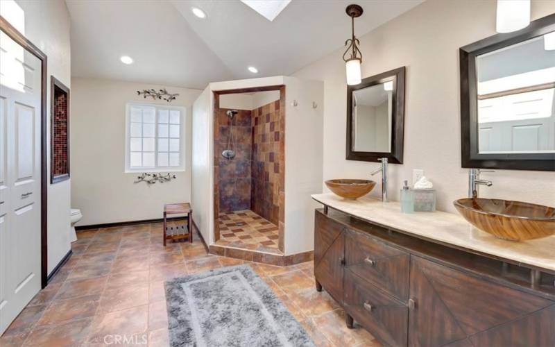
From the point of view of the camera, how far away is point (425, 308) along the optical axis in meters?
1.31

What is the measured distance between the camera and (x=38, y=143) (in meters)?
2.34

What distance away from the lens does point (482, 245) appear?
3.68 ft

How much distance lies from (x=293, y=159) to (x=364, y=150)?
805 millimetres

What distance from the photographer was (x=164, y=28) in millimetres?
3510

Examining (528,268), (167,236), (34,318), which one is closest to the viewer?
(528,268)

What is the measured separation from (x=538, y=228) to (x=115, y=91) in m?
5.17

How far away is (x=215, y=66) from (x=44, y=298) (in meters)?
3.58

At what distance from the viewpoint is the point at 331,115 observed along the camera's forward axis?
9.76 ft

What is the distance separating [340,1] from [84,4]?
2.93 meters

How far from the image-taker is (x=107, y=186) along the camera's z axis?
4.36 m

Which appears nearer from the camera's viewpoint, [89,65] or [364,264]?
[364,264]

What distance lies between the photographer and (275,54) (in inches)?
135

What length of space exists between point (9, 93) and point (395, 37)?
116 inches

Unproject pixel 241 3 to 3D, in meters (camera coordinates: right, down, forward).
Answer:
(-0.37, -1.75, 2.73)

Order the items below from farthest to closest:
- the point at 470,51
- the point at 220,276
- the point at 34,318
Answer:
the point at 220,276 > the point at 34,318 > the point at 470,51

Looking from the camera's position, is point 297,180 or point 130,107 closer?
point 297,180

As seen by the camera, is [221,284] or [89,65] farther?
[89,65]

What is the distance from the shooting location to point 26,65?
2084mm

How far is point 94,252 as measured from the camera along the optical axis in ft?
11.0

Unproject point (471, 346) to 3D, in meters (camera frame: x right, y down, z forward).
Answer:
(0.83, 0.74, 1.13)

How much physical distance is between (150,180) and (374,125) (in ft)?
12.7

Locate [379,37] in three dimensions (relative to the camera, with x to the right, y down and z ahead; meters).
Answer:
(0.89, -1.20, 2.33)
